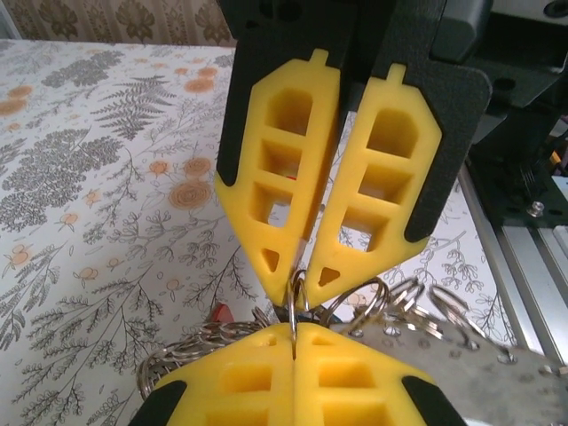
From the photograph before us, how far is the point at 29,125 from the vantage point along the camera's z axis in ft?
1.328

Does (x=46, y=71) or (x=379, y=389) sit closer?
(x=379, y=389)

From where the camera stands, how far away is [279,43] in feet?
0.276

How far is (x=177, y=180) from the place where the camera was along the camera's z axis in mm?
337

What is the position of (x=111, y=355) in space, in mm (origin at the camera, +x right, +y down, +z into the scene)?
(-113, 91, 220)

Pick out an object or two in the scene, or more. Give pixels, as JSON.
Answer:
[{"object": "keyring", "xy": [294, 297]}]

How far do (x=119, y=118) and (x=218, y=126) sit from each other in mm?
125

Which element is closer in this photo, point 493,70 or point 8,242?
point 493,70

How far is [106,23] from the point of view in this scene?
0.610 metres

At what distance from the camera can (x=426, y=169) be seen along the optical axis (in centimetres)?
8.0

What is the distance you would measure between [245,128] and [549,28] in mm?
85

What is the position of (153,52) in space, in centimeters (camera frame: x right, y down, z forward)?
(-21.3, -25.7, 54.9)

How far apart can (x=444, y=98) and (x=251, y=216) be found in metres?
0.055

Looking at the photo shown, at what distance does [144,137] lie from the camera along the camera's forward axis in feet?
1.275

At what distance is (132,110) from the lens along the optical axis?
1.405 feet

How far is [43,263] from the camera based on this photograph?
270 mm

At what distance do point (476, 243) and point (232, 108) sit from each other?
0.263m

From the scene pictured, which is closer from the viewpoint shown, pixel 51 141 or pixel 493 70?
pixel 493 70
